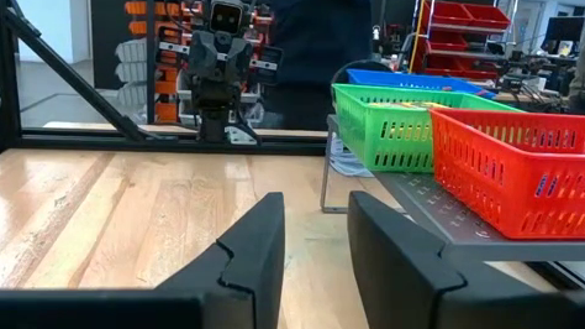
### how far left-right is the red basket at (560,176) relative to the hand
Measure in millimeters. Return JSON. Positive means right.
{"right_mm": 146}

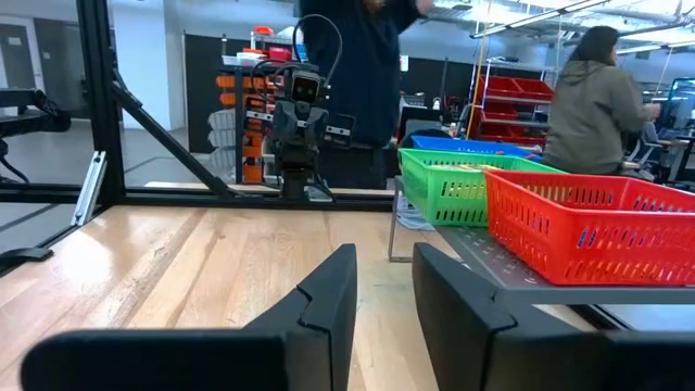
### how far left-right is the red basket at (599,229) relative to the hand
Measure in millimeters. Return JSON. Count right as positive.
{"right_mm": 146}

